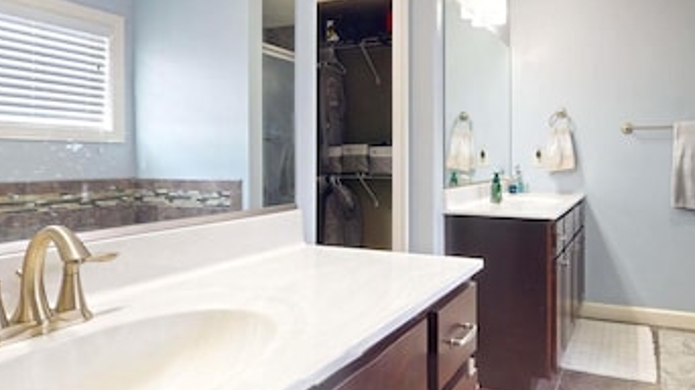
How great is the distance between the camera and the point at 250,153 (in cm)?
127

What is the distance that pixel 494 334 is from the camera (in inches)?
82.7

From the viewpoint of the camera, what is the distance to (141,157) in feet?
3.49

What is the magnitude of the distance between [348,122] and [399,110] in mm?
1105

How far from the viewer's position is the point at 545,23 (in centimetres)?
301

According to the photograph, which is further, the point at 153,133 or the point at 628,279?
the point at 628,279

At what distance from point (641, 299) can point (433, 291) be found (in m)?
2.62

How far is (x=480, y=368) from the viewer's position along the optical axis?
2180 millimetres

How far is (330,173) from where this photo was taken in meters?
2.90

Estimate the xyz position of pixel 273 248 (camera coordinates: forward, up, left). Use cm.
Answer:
(130, -13, 17)

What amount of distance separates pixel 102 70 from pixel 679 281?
3.12m

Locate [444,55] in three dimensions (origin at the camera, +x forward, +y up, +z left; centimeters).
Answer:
(210, 64, -45)

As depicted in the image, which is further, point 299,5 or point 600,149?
point 600,149

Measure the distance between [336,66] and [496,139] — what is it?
1.11m

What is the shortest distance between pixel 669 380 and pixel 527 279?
0.91 m

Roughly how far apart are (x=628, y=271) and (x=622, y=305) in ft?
0.75

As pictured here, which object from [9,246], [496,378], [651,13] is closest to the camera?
[9,246]

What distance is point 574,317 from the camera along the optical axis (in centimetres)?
261

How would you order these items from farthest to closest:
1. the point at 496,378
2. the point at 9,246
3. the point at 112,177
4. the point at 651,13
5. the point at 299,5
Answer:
the point at 651,13
the point at 496,378
the point at 299,5
the point at 112,177
the point at 9,246

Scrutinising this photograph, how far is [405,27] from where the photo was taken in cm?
204

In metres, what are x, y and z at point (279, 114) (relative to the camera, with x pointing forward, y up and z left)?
(1.33, 0.22, 0.16)

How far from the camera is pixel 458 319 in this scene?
102cm

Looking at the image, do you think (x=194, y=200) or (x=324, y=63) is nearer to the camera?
(x=194, y=200)
